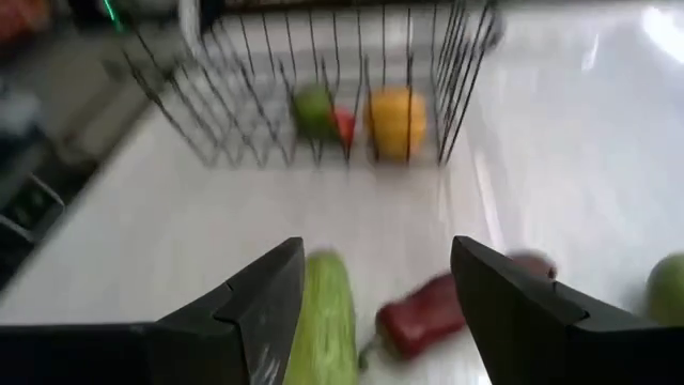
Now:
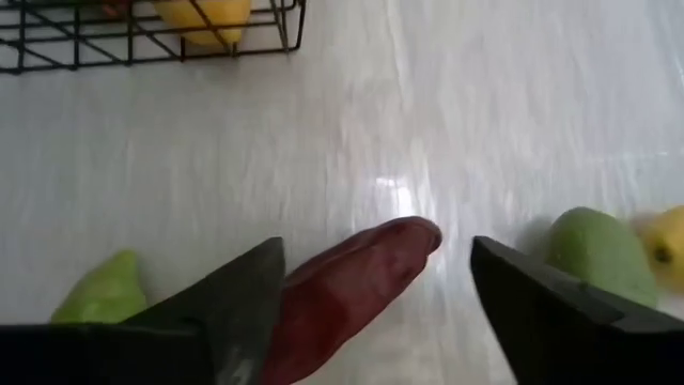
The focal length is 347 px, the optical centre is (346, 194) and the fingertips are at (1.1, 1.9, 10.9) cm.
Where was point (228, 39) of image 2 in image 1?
[409, 151]
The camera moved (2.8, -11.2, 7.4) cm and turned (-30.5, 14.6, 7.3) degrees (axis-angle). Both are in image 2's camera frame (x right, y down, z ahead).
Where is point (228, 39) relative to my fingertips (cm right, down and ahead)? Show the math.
In image 1: (409, 151)
Lens distortion: small
With the camera's turn undone = (409, 151) rotated by (30.5, -14.6, -7.3) degrees = (301, -75)
Disparity in y = -75 - 39 = -114 px
Pixels from centre = -75 - 194 = -269 px
Depth = (focal length * move down - pixels from centre * move ahead) / disparity = (347 * (-11.2) - (-269) * 7.4) / (-114) = (-3886.4 - (-1990.6)) / (-114) = -1895.8 / (-114) = 16.6 cm
Right of the camera = (x - centre x) * depth / focal length = (228 - 346) * 16.6 / 347 = -5.6 cm
Down from the camera = (y - centre y) * depth / focal length = (39 - 194) * 16.6 / 347 = -7.4 cm
From the fingertips = (right, down, depth) - fingertips = (-5.6, -7.4, 16.6) - (1.1, 1.9, 10.9) = (-6.7, -9.3, 5.7) cm
Between the fingers? no
